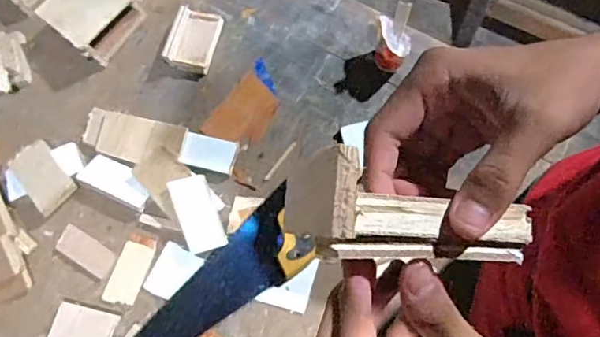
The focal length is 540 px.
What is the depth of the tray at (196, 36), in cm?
76.8
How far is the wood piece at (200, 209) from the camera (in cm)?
68.8
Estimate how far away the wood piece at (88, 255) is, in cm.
69.6
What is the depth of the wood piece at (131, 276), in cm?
69.4
